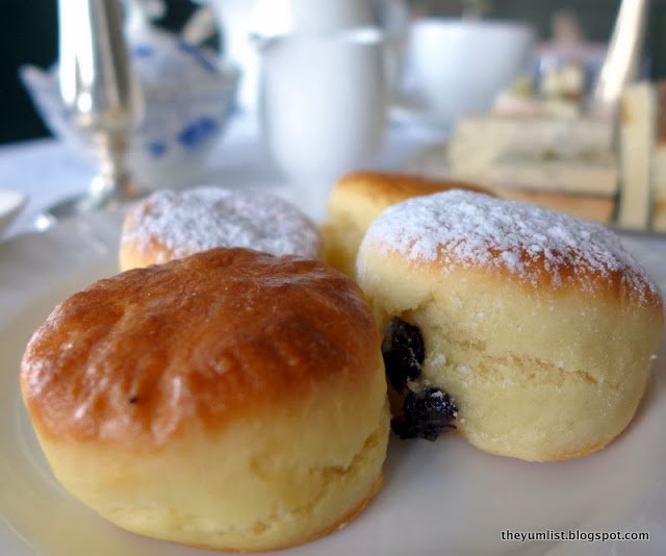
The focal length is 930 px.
open gripper how much for the scone at [510, 324]?
(a) 0.032 m
(b) 0.055 m
Answer:
(b)
i need the depth for the scone at [510, 324]
(a) 0.092 m
(b) 0.032 m
(c) 0.055 m
(d) 0.157 m
Answer:
(d)
